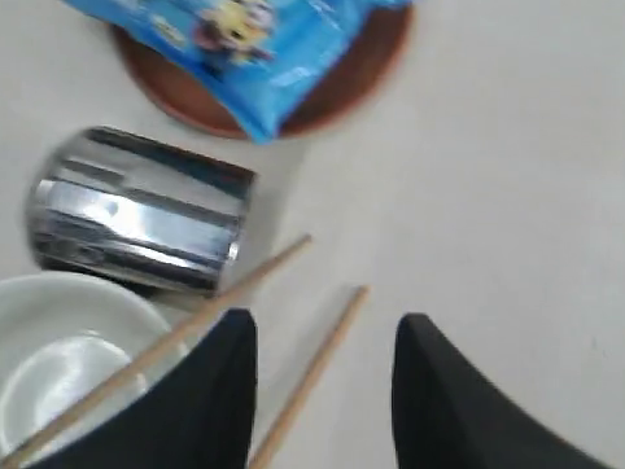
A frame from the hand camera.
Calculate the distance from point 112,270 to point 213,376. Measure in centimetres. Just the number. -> 18.3
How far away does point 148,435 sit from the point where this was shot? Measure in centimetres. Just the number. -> 7.4
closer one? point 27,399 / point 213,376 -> point 213,376
